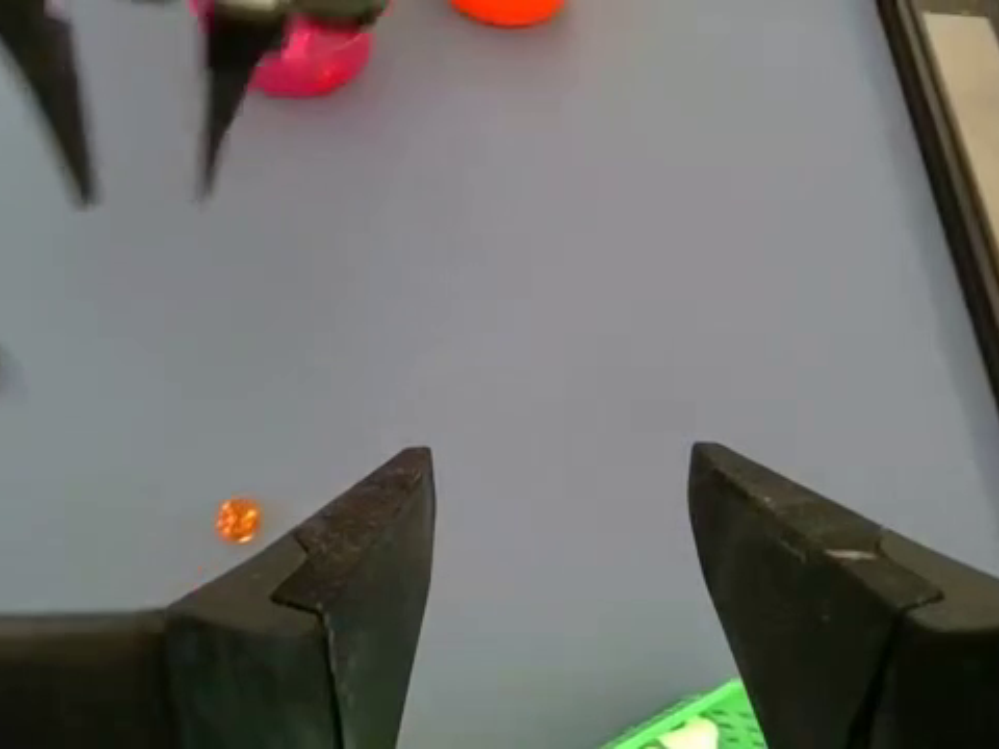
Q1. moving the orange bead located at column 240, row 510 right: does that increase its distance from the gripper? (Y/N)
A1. N

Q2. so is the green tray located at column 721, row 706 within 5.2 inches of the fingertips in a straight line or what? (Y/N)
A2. N

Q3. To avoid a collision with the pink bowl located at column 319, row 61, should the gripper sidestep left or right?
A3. right

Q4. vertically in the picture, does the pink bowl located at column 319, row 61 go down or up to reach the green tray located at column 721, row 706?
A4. down

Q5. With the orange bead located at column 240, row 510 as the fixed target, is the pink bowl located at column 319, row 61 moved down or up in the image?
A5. down

